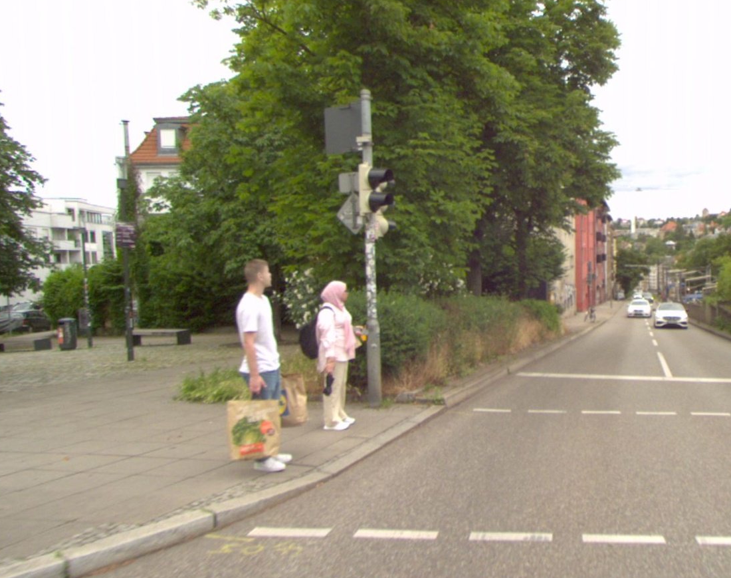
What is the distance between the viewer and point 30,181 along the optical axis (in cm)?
2952

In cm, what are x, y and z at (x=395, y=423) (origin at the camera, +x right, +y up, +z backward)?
(47, -164, -761)

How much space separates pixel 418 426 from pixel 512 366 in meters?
5.32

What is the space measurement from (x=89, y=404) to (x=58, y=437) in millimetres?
2510

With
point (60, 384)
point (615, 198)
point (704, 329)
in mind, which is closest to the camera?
point (60, 384)

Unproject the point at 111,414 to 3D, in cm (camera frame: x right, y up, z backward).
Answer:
(-317, -171, -953)

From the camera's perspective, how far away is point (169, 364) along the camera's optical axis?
16116mm

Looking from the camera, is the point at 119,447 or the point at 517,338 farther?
the point at 517,338

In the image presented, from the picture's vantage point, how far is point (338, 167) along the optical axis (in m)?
8.84

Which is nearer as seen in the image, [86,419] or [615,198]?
[86,419]

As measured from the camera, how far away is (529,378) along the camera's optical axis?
11611 millimetres

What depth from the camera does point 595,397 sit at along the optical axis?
9205 millimetres

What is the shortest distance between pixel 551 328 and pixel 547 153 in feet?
26.3

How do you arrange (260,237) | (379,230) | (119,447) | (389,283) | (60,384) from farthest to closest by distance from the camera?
(260,237), (60,384), (389,283), (379,230), (119,447)

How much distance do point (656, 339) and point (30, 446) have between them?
68.4 ft

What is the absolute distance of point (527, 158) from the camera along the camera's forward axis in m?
12.8

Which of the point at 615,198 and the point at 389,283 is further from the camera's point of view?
the point at 615,198

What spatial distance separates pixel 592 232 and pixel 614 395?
56.8 meters

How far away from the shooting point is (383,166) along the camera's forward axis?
9.26 meters

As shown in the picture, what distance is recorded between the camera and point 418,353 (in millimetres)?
8488

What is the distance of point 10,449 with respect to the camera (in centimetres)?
772

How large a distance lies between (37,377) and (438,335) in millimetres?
9518

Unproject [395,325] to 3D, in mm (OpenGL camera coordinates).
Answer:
(515, -478, -8161)
